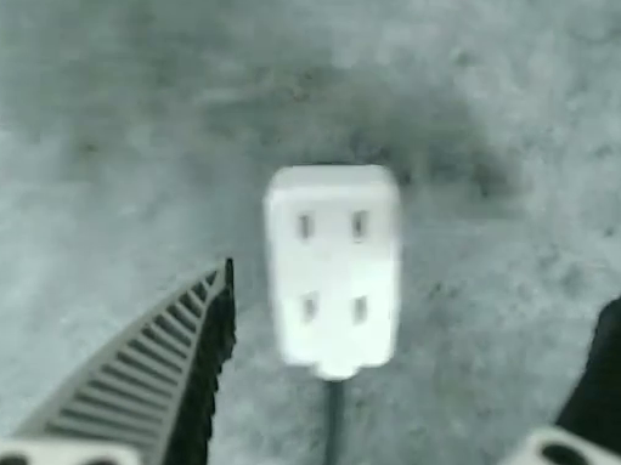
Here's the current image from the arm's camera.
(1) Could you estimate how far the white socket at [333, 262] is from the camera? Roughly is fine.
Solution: Looks like 13 centimeters.
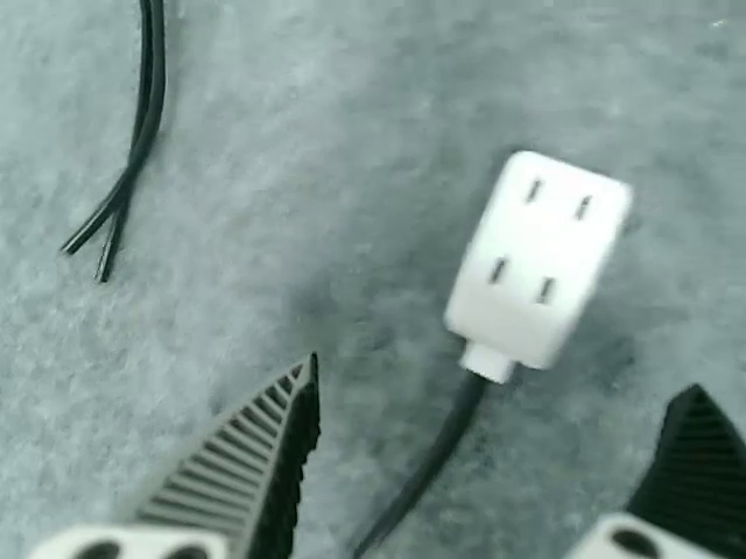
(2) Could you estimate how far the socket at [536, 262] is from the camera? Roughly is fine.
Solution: Looks like 13 centimeters.
